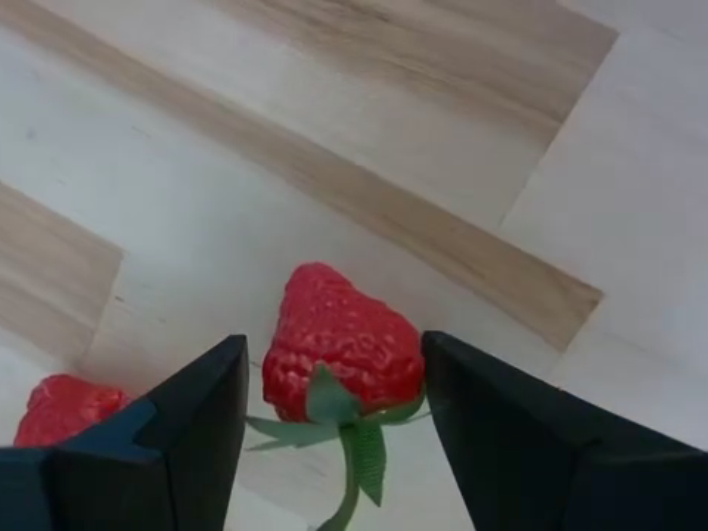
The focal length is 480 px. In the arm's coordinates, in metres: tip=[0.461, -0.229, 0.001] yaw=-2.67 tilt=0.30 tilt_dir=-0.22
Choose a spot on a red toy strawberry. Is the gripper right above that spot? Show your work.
Red toy strawberry: pixel (345, 366)
Spot straight below the gripper: (333, 354)
Gap right in the image ≈ 0.005 m
Gap up in the image ≈ 0.005 m, after correcting for the viewing angle (in raw pixels, the point is below the landing spot)
Image right, in the arm's axes = (cos(yaw), sin(yaw)) = (cos(-2.67), sin(-2.67)) = (-0.891, -0.454)
Image up, in the arm's axes = (-sin(yaw), cos(yaw)) = (0.454, -0.891)
Move = gap right * image right + gap up * image up = 0.005 * (-0.891, -0.454) + 0.005 * (0.454, -0.891) = (-0.002, -0.007) m
Target = tip + move = (0.461, -0.229) + (-0.002, -0.007) = (0.459, -0.236) m
Distance to move = sqrt((-0.002)^2 + (-0.007)^2) = 0.007 m
Lined up (within 0.02 m)? 0.007 < 0.02, so yes
